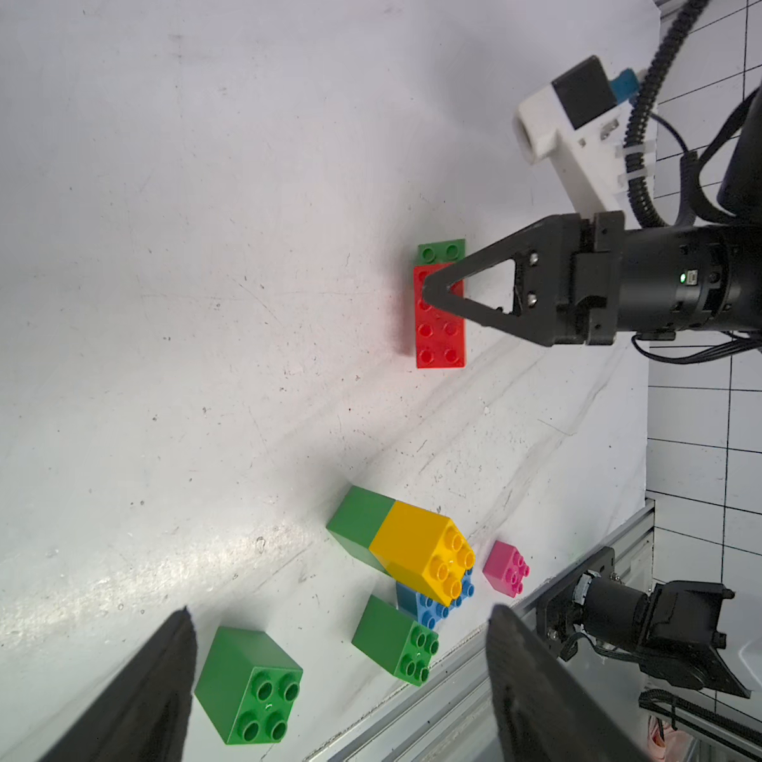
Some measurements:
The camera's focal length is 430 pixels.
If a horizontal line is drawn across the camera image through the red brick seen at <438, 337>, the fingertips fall below it.
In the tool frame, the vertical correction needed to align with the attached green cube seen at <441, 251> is 1.2 in up.
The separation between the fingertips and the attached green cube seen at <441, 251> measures 10.2 in.
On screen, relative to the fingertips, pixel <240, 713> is lower.
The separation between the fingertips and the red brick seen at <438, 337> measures 8.9 in.
